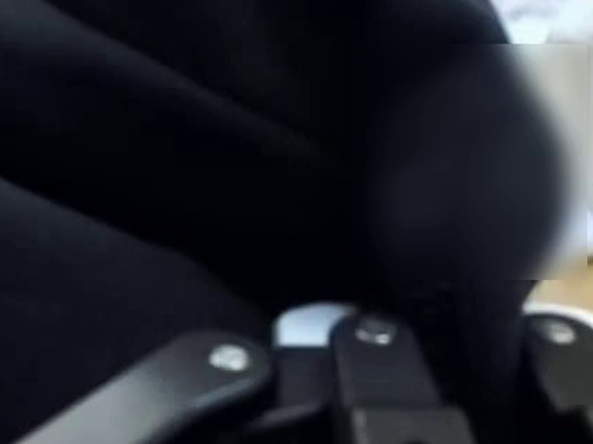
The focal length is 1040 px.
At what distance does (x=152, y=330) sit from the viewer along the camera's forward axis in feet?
0.445

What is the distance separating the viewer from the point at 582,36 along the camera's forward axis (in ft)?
6.104

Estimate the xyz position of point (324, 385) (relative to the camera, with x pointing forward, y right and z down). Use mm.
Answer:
(123, 3, 19)

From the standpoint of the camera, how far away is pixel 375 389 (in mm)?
117

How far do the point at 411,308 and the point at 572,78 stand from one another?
1.905 meters

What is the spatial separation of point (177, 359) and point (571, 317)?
0.053 meters

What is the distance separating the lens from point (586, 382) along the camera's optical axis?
12.3cm

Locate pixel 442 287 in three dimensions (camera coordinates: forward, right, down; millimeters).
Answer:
(135, 18, 8)

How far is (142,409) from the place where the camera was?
4.41 inches

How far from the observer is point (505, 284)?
13.3 centimetres

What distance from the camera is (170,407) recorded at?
112mm

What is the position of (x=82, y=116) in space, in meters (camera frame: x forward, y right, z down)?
(0.140, -0.029, -0.014)

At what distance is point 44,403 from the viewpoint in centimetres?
13.1

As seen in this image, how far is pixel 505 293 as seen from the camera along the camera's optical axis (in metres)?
0.133
